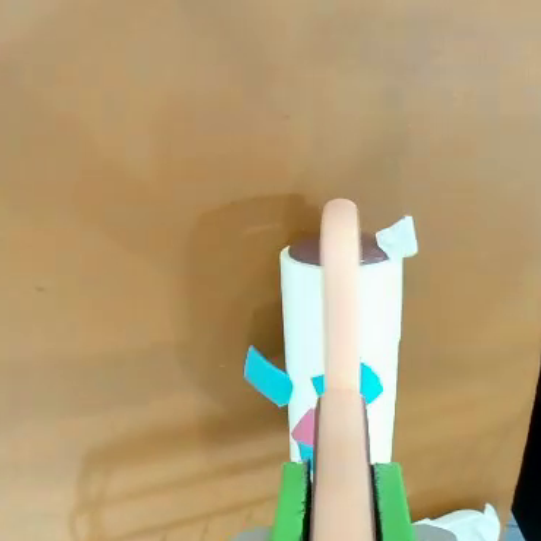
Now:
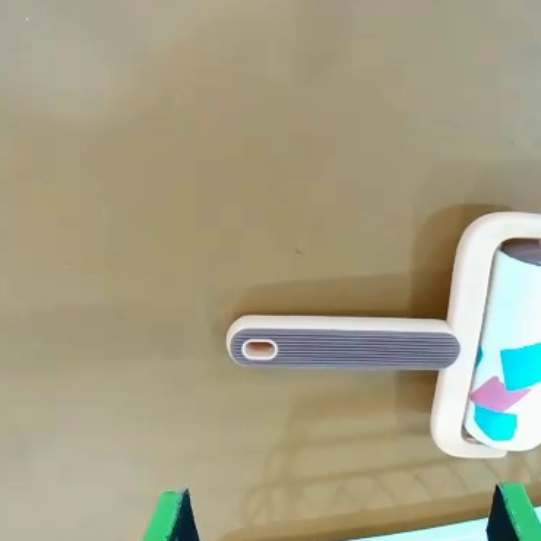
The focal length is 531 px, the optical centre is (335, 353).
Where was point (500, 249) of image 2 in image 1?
[286, 253]
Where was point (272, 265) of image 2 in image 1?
[20, 309]
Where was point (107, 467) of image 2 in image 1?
out of view
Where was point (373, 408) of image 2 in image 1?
[175, 454]
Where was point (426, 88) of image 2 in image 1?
[176, 67]
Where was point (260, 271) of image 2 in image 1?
[9, 317]
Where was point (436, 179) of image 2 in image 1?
[200, 178]
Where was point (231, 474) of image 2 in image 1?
[40, 538]
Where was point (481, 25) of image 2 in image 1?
out of view
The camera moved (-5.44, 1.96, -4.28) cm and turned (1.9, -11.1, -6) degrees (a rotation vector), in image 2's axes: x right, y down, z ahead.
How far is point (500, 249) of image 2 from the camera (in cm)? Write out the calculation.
Match in image 1: (286, 253)
Lens distortion: too large to triangulate
Depth by eye: about 24.0 cm
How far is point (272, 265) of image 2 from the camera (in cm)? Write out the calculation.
Match in image 1: (20, 309)
Lens distortion: too large to triangulate
Depth by eye: about 24.6 cm
